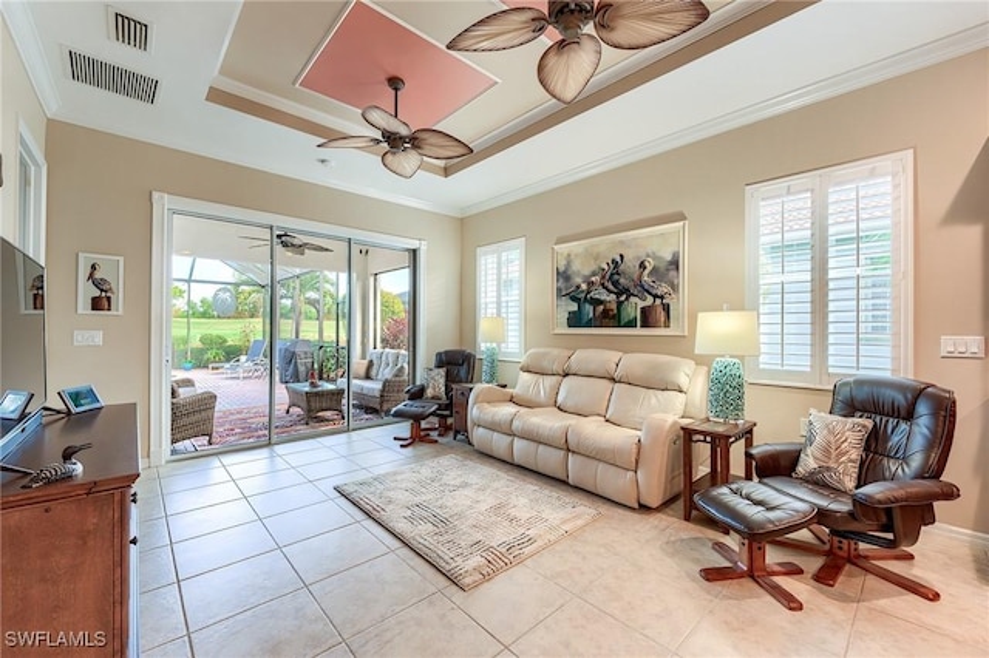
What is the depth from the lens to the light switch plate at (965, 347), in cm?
251.6
